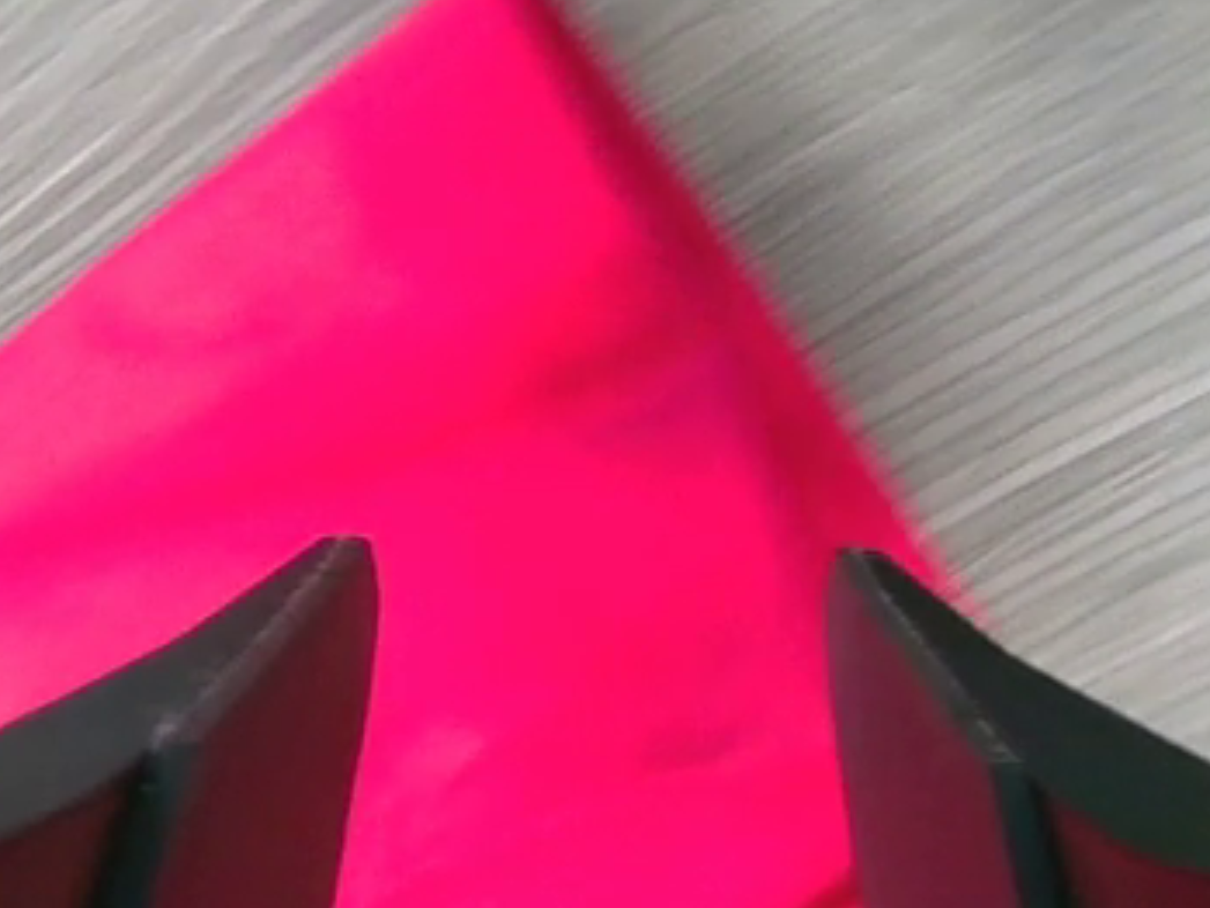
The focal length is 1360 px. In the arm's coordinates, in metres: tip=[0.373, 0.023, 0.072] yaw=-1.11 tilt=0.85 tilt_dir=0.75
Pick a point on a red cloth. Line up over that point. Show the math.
Red cloth: at (448, 327)
Where the gripper would land: (710, 518)
Gap right in the image ~ -0.041 m
Gap up in the image ~ 0.027 m
Image right, in the arm's axes = (cos(yaw), sin(yaw)) = (cos(-1.11), sin(-1.11)) = (0.445, -0.896)
Image up, in the arm's axes = (-sin(yaw), cos(yaw)) = (0.896, 0.445)
Move = gap right * image right + gap up * image up = -0.041 * (0.445, -0.896) + 0.027 * (0.896, 0.445) = (0.006, 0.049) m
Goal = tip + move = (0.373, 0.023) + (0.006, 0.049) = (0.379, 0.072) m
Length of the move = sqrt(0.006**2 + 0.049**2) = 0.049 m
Lined up before the move (within 0.02 m)? 0.049 >= 0.02, so no
